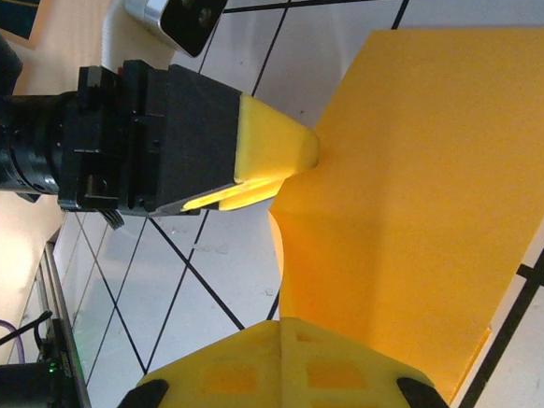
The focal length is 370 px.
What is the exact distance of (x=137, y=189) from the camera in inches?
6.16

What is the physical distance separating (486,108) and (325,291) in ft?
0.306

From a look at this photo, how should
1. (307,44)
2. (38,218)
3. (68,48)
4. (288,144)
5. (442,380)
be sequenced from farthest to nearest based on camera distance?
(38,218) > (68,48) > (307,44) > (288,144) > (442,380)

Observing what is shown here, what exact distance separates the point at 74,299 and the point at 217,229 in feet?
1.070

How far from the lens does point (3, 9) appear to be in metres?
0.527

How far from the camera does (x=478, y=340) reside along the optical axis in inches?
4.74

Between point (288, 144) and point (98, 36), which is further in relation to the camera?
point (98, 36)

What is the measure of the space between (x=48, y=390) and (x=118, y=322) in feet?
0.467

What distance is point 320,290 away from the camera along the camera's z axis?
5.96 inches

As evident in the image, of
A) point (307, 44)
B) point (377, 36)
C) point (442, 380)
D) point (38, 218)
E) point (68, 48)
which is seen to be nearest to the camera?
point (442, 380)

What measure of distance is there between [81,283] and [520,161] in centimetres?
48.9

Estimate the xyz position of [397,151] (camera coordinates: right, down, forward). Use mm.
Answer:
(53, -22, 154)

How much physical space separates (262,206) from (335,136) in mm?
73

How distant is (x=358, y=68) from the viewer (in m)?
0.183

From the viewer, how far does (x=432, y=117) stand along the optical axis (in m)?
0.150

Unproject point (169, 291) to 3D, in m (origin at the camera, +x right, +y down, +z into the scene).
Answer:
(-0.082, 0.070, 0.294)

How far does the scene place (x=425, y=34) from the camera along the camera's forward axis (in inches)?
6.44

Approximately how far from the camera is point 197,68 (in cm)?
34.0

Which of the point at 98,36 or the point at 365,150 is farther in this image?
the point at 98,36

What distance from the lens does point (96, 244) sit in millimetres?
457

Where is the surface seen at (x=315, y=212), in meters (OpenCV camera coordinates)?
(0.019, 0.004, 0.165)

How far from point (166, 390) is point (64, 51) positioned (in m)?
0.669
